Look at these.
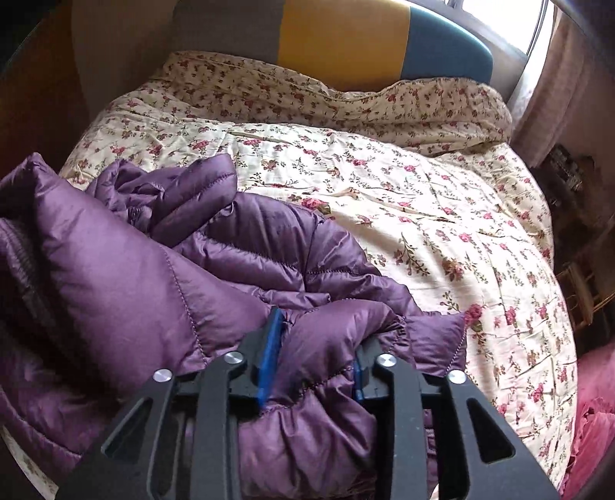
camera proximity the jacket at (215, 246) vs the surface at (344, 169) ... the jacket at (215, 246)
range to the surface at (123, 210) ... 17 centimeters
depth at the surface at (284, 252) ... 17 centimeters
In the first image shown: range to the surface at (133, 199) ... 18 centimeters
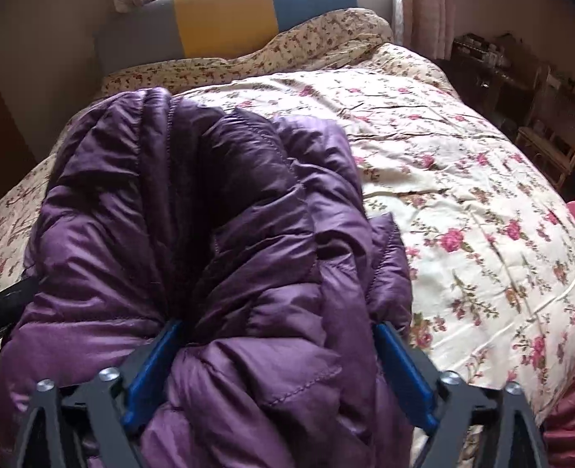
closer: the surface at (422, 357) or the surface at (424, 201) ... the surface at (422, 357)
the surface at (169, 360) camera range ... 8 centimeters
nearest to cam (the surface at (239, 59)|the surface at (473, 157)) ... the surface at (473, 157)
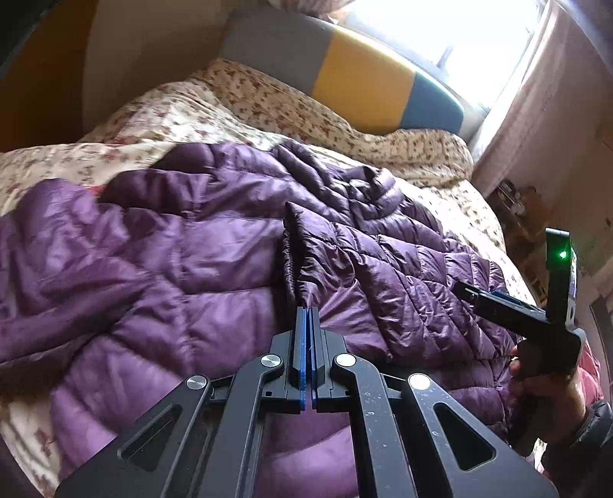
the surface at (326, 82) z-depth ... 67 centimeters
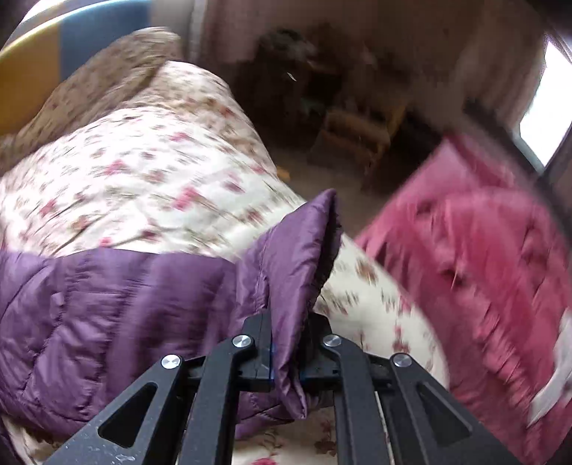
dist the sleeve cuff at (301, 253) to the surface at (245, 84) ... 134 centimeters
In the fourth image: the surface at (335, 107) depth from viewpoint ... 113 centimeters
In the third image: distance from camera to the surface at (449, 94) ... 78 centimeters
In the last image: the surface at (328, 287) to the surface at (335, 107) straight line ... 124 centimeters
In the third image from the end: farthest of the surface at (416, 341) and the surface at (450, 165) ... the surface at (450, 165)
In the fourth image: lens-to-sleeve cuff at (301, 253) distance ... 9 centimeters
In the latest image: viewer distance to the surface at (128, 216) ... 18 centimeters
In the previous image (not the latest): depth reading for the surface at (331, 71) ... 64 centimeters
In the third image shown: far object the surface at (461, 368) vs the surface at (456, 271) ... the surface at (456, 271)
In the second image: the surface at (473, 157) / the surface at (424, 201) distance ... 14 centimeters
